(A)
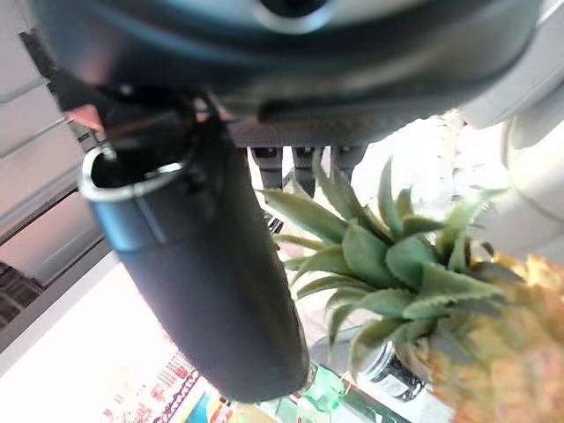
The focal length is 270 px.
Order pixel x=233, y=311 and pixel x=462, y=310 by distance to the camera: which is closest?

pixel x=233, y=311

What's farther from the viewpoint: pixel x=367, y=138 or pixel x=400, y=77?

pixel x=367, y=138

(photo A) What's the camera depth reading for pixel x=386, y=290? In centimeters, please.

about 14.2 cm

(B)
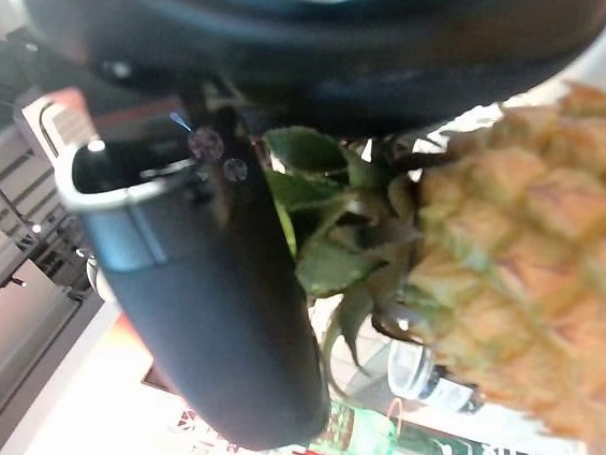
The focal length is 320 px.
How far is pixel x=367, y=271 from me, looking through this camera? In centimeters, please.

about 6.6 cm

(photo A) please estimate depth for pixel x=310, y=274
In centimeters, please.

about 14.6 cm

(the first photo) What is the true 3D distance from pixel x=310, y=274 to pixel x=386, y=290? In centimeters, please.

about 4.1 cm

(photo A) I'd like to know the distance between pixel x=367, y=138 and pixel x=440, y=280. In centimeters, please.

about 10.1 cm

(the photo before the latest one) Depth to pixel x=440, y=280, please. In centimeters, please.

about 13.4 cm

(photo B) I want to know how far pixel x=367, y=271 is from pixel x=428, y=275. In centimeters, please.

about 1.2 cm

